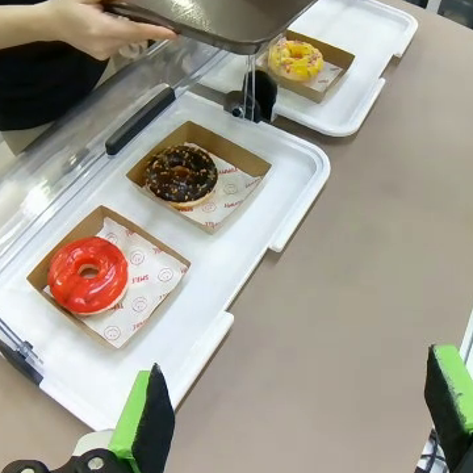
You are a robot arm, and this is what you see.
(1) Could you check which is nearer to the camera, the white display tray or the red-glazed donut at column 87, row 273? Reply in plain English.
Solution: The red-glazed donut is closest.
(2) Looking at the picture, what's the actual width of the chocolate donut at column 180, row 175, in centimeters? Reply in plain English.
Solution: Best guess: 9.6 centimetres.
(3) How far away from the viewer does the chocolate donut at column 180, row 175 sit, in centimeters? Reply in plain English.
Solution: Maybe 59.7 centimetres.
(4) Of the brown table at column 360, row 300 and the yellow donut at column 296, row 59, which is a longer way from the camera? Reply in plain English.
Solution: The yellow donut is further.
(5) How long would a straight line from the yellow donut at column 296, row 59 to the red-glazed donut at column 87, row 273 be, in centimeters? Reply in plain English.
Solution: Around 49.4 centimetres.
